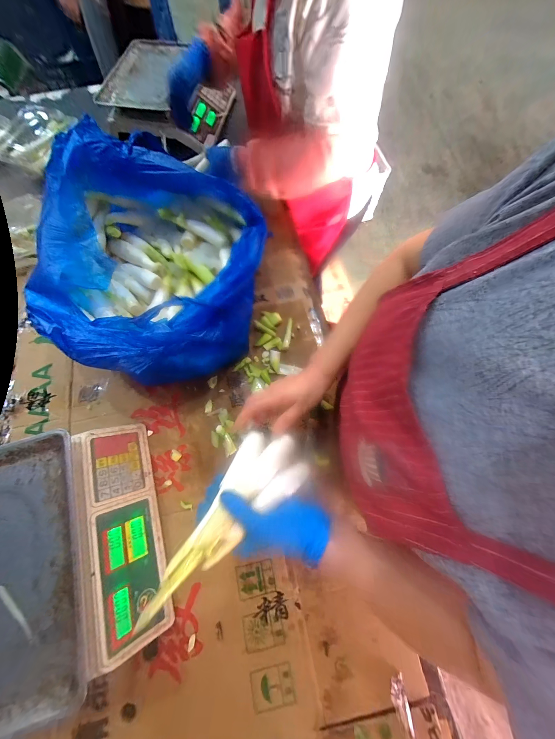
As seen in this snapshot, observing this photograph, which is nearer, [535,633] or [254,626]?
[535,633]

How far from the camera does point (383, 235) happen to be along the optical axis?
1.638 m

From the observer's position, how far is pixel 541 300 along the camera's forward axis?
0.523 ft

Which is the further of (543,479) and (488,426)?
(488,426)

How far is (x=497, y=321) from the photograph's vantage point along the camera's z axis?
17.9cm

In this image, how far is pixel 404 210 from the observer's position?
1.604 m

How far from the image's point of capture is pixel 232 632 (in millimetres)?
397

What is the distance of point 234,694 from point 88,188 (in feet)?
2.991

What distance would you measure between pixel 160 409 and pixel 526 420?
53.0 centimetres

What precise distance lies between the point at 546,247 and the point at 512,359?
0.272 feet

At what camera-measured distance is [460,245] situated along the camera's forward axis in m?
0.224

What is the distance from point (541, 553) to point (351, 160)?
740 mm

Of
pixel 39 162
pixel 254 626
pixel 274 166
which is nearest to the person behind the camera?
pixel 254 626

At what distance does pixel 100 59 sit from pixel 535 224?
7.525ft

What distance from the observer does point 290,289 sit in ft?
2.031

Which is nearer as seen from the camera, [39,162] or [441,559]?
[441,559]

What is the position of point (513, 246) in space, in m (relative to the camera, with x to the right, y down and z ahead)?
(0.180, -0.094, 0.190)

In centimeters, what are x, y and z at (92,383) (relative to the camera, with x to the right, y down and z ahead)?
(-38.9, 3.0, 52.4)

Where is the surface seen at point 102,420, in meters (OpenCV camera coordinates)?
(-0.344, 0.100, 0.491)

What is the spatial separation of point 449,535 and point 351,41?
67.9cm

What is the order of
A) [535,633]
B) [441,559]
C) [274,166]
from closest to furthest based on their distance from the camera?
[535,633] < [441,559] < [274,166]

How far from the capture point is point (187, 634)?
399 millimetres

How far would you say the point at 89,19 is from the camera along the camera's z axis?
1206 millimetres
